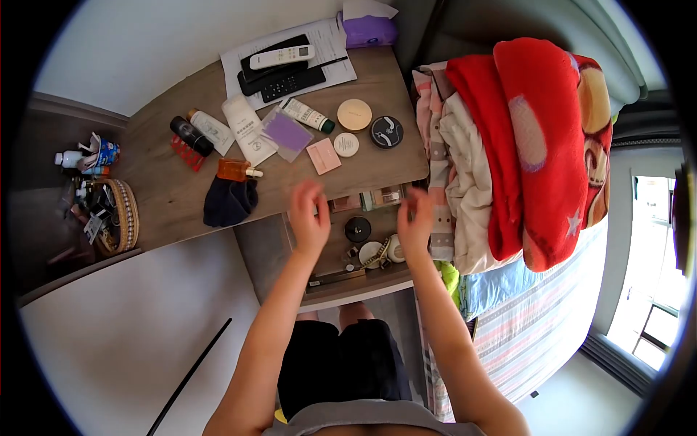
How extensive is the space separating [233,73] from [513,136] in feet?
2.00

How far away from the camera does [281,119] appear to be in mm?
420

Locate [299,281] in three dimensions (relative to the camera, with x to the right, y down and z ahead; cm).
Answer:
(-8.6, 10.8, 37.9)

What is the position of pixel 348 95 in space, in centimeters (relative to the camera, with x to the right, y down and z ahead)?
(-0.1, -27.5, 44.1)

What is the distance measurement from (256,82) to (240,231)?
1.03m

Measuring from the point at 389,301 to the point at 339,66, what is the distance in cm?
128.7

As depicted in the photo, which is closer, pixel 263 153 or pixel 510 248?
pixel 510 248

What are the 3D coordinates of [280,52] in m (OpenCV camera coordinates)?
(-0.150, -0.368, 0.374)

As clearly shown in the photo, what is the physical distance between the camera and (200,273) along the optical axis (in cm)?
72.5

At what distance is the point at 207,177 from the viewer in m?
0.44

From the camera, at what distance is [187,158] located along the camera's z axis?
426mm

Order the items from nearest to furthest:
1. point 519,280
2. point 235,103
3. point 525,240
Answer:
1. point 525,240
2. point 235,103
3. point 519,280

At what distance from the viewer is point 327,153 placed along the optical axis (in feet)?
1.45

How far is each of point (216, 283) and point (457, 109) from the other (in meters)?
1.00

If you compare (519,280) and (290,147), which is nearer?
(290,147)

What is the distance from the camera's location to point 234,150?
0.43 meters

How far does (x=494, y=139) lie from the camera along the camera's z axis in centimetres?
28.7

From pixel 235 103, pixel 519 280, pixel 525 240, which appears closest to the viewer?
pixel 525 240

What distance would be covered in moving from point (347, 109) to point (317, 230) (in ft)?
0.81

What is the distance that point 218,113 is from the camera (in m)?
0.42

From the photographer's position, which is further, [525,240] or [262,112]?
[262,112]

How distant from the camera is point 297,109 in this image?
1.381 feet

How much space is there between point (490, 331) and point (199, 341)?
1.26m
